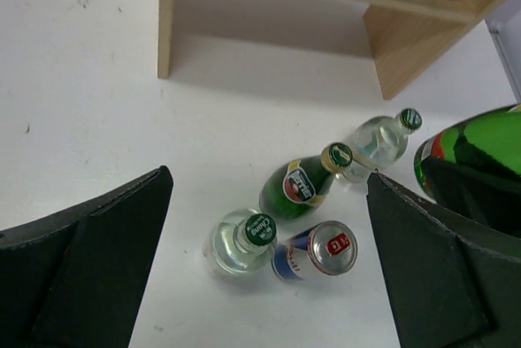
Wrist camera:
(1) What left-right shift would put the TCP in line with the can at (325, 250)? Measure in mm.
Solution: right: 47
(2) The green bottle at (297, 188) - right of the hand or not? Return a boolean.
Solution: true
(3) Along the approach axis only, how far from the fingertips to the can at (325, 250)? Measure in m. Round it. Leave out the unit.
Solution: 0.05
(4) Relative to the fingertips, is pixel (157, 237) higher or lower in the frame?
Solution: lower
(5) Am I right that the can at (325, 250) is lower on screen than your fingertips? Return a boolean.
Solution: true
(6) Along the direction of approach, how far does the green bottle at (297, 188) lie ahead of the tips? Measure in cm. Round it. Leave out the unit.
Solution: 11
